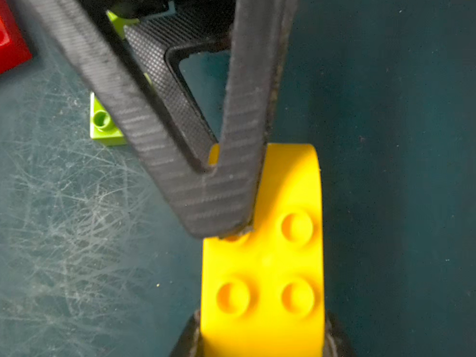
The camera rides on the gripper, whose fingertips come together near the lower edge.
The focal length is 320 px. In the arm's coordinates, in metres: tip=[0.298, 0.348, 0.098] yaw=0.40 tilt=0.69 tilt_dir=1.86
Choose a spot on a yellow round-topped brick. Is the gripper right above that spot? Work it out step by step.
Yellow round-topped brick: at (265, 281)
Going straight down, the gripper lands at: (252, 335)
Gap right in the image: about 0.002 m
Gap up in the image: about 0.015 m
Image right, in the arm's axes = (cos(yaw), sin(yaw)) = (cos(0.40), sin(0.40)) = (0.921, 0.389)
Image up, in the arm's axes = (-sin(yaw), cos(yaw)) = (-0.389, 0.921)
Move = gap right * image right + gap up * image up = 0.002 * (0.921, 0.389) + 0.015 * (-0.389, 0.921) = (-0.004, 0.015) m
Goal = tip + move = (0.298, 0.348) + (-0.004, 0.015) = (0.294, 0.363) m
Length of the move = sqrt((-0.004)^2 + 0.015^2) = 0.016 m
Lined up (within 0.02 m)? 0.016 < 0.02, so yes
